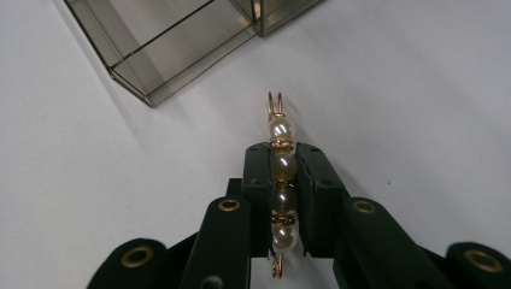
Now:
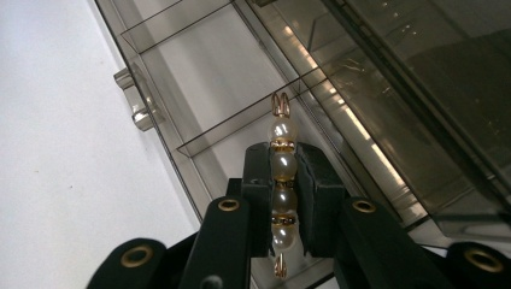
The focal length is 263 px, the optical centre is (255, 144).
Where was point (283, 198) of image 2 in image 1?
moved
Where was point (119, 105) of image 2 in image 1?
out of view
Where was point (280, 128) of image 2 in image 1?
moved
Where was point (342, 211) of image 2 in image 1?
on the gripper
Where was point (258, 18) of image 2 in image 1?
out of view
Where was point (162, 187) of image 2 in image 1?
[55, 26]
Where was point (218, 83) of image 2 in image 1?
out of view
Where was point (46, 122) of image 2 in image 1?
out of view
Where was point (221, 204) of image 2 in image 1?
on the gripper
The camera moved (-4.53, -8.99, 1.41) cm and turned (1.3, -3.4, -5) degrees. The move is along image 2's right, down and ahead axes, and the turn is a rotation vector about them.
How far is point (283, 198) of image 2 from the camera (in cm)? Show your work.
Same point in image 1: it moved, so can't triangulate
Depth ~ 8.7 cm
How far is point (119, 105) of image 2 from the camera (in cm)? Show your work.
Same point in image 1: out of view, so can't triangulate
Depth ~ 14.6 cm
